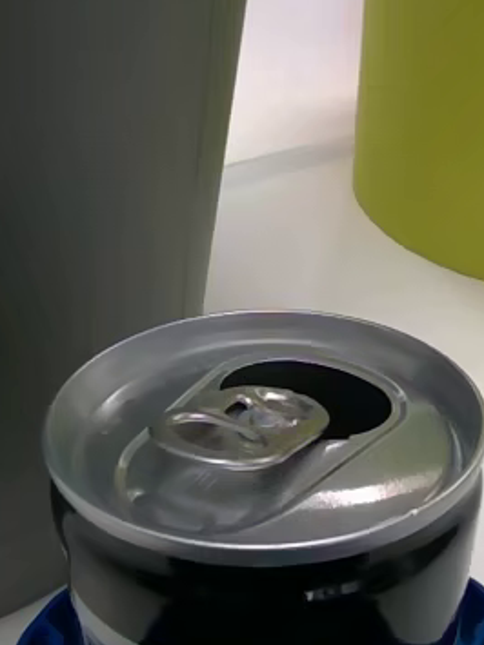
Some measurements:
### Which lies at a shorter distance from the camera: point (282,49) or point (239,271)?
point (239,271)

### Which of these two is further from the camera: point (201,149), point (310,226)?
point (310,226)

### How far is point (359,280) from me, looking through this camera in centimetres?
roughly 29.3 cm

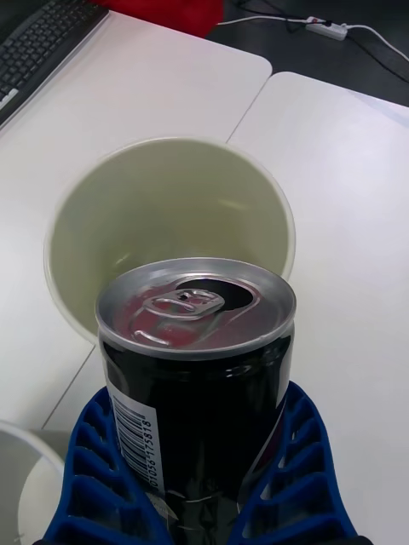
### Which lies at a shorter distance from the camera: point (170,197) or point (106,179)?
point (106,179)

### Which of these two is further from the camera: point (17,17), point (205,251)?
point (17,17)

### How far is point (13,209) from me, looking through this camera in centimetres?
roughly 56.8 cm

